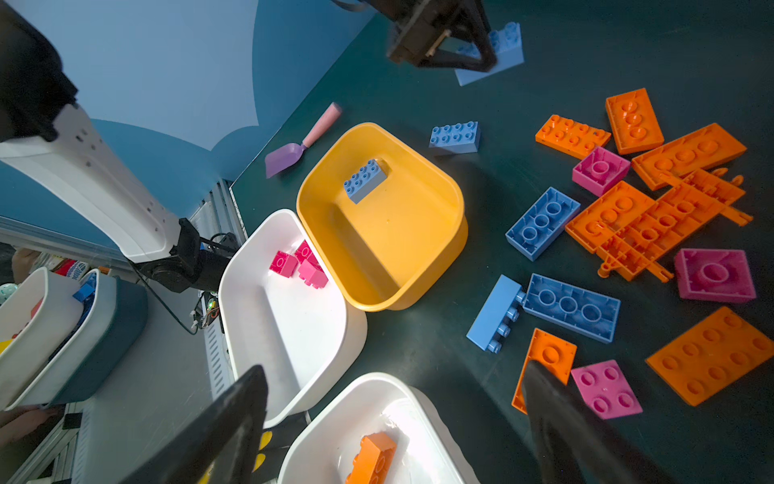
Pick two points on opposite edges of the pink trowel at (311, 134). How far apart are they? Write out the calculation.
Physical size: about 20.2 cm
Edges: (266, 171), (341, 111)
Size in the image = sqrt((341 - 266)^2 + (171 - 111)^2) = 96 px
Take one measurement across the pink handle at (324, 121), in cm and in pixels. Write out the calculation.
Physical size: about 10.1 cm
Edges: (306, 146), (338, 105)
Size in the image = sqrt((338 - 306)^2 + (146 - 105)^2) = 52 px
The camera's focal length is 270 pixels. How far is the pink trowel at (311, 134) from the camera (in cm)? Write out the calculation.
Distance = focal length * physical size / size in the image = 270 * 20.2 / 96 = 56.8 cm
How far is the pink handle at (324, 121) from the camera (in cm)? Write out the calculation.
Distance = focal length * physical size / size in the image = 270 * 10.1 / 52 = 52.4 cm
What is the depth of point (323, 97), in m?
0.62
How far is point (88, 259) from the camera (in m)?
0.65
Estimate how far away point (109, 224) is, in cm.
33.2
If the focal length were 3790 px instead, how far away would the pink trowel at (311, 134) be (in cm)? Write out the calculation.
Distance = focal length * physical size / size in the image = 3790 * 20.2 / 96 = 797.5 cm
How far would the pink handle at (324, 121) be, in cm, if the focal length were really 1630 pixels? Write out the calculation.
Distance = focal length * physical size / size in the image = 1630 * 10.1 / 52 = 316.6 cm
